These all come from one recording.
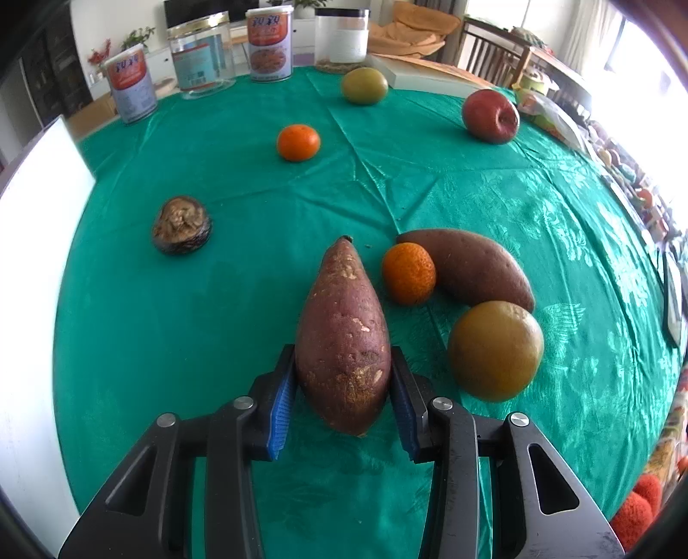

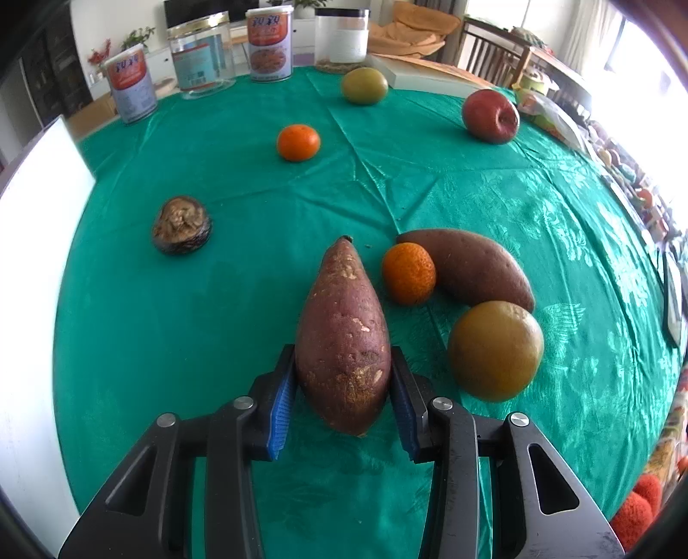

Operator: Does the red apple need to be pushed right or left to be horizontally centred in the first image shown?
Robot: left
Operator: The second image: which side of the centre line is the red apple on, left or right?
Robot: right
